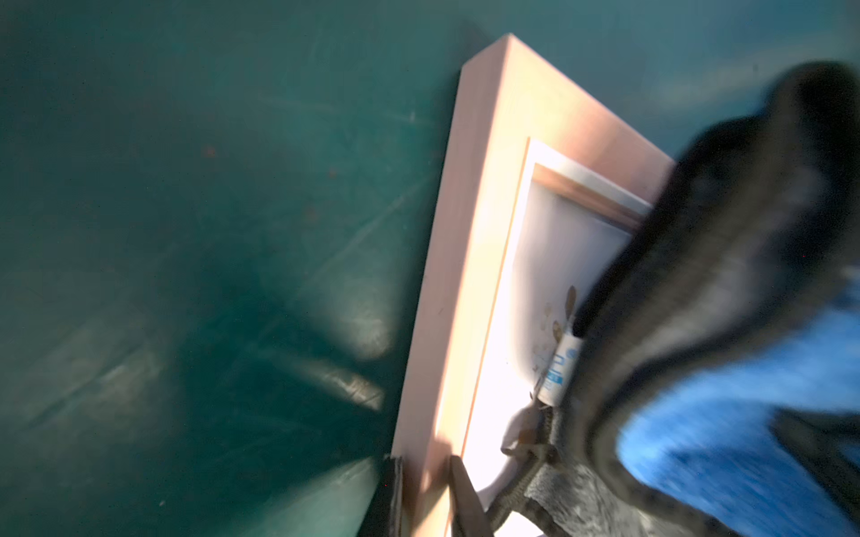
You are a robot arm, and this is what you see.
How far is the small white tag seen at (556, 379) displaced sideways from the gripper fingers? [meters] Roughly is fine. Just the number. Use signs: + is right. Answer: 0.05
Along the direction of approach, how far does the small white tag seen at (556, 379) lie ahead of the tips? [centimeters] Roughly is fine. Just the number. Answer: 2
